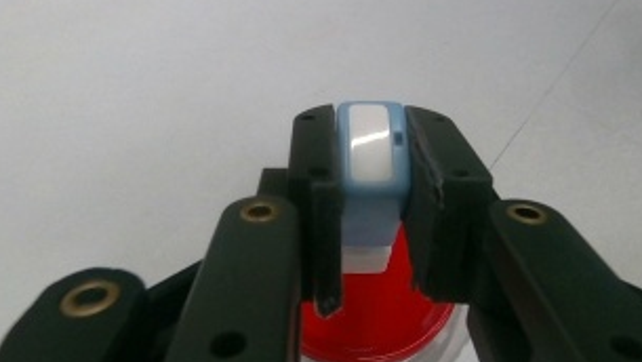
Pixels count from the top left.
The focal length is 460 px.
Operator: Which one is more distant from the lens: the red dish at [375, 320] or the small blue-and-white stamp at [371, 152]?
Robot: The red dish
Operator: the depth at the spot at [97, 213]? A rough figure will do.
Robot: 18 centimetres
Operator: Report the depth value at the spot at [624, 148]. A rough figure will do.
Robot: 22 centimetres
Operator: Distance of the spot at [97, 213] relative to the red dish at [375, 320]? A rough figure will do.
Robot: 11 centimetres
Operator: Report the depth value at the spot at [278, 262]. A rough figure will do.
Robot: 7 centimetres
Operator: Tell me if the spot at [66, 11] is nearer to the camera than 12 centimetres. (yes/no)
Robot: No
